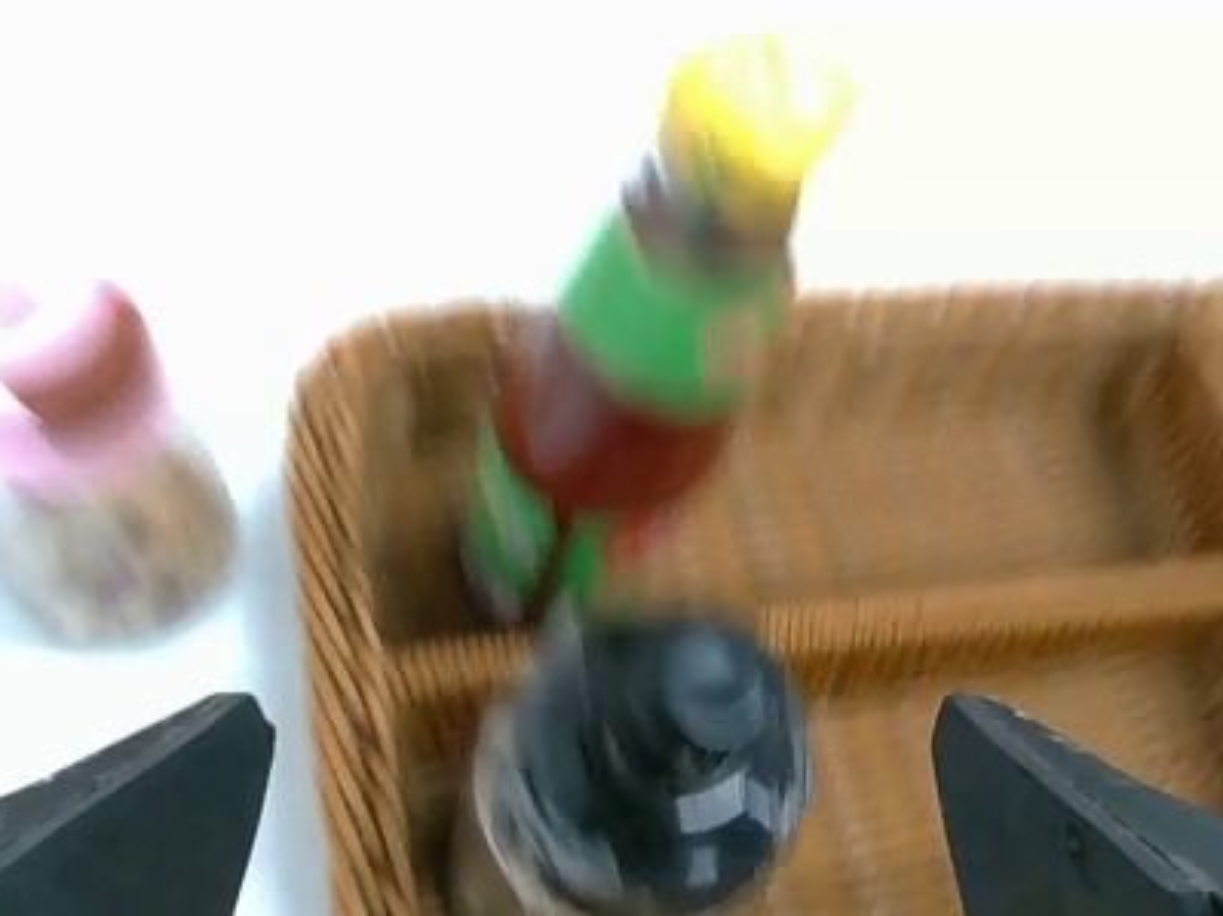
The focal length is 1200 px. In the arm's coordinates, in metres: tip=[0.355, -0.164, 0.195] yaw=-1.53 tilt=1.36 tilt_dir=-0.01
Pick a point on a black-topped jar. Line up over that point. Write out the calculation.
Black-topped jar: pixel (639, 788)
Where the gripper would land: (503, 876)
Gap right in the picture ≈ 0.018 m
Gap up in the picture ≈ 0.008 m
Picture right, in the arm's axes = (cos(yaw), sin(yaw)) = (cos(-1.53), sin(-1.53)) = (0.041, -0.999)
Picture up, in the arm's axes = (-sin(yaw), cos(yaw)) = (0.999, 0.041)
Move = gap right × picture right + gap up × picture up = 0.018 × (0.041, -0.999) + 0.008 × (0.999, 0.041) = (0.009, -0.018) m
Goal = tip + move = (0.355, -0.164) + (0.009, -0.018) = (0.364, -0.182) m
Length of the move = √(0.009² + (-0.018)²) = 0.02012 m
Lined up already (within 0.02 m)? 0.02012 ≥ 0.02, so no
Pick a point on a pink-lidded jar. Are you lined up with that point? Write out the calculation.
Pink-lidded jar: pixel (108, 525)
Where the gripper would land: (503, 876)
Gap right in the picture ≈ -0.090 m
Gap up in the picture ≈ 0.084 m
Picture right, in the arm's axes = (cos(yaw), sin(yaw)) = (cos(-1.53), sin(-1.53)) = (0.041, -0.999)
Picture up, in the arm's axes = (-sin(yaw), cos(yaw)) = (0.999, 0.041)
Move = gap right × picture right + gap up × picture up = -0.090 × (0.041, -0.999) + 0.084 × (0.999, 0.041) = (0.080, 0.093) m
Goal = tip + move = (0.355, -0.164) + (0.080, 0.093) = (0.435, -0.071) m
Length of the move = √(0.080² + 0.093²) = 0.123 m
Lined up (within 0.02 m)? 0.123 ≥ 0.02, so no
